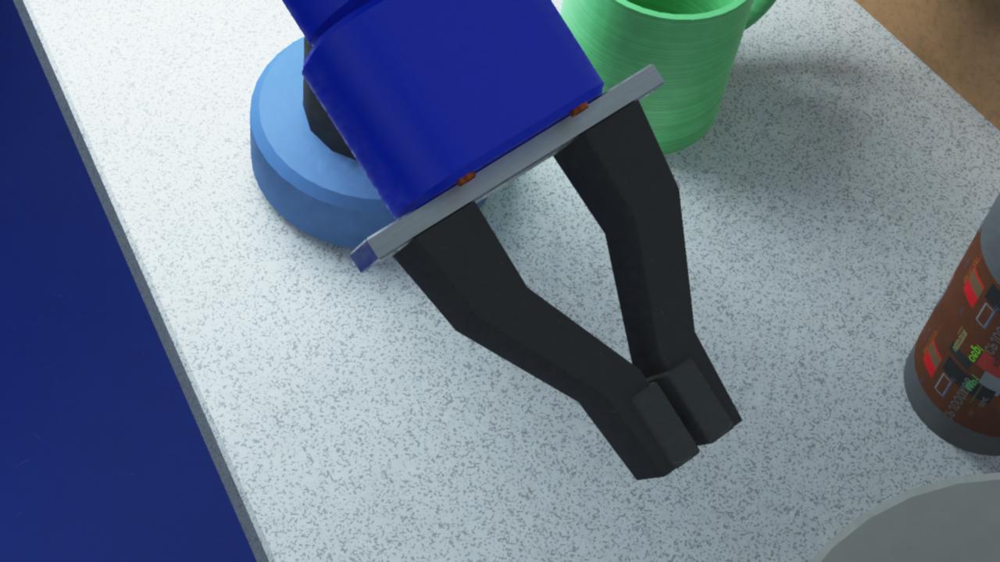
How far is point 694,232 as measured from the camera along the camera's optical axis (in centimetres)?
75.1

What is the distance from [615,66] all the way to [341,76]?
14.06 inches

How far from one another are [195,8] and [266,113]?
0.11m

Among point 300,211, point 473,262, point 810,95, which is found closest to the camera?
point 473,262

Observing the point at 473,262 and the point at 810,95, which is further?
the point at 810,95

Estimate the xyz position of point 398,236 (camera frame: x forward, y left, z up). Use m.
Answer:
(0.390, 0.024, 0.010)

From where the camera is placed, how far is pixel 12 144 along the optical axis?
175.6 centimetres

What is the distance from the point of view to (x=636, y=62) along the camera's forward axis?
726 mm

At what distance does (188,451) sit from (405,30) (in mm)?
1229

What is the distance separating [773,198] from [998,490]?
187mm

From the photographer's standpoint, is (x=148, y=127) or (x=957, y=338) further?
(x=148, y=127)

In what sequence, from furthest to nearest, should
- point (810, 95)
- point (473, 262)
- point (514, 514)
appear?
point (810, 95) > point (514, 514) > point (473, 262)

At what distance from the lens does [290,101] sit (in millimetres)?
724

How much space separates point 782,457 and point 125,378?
1.03 m

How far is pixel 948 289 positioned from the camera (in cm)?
67.1

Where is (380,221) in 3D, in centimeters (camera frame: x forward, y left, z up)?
(70.4, 5.1, 2.5)

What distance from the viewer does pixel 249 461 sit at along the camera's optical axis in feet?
2.16

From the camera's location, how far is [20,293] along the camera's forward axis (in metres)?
1.65

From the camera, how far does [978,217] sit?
77.5 cm

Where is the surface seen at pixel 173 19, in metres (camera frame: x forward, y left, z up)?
(0.793, 0.156, 0.125)

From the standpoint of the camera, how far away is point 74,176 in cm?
174.0

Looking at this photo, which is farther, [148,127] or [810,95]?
[810,95]

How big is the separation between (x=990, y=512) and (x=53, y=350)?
1.15 metres
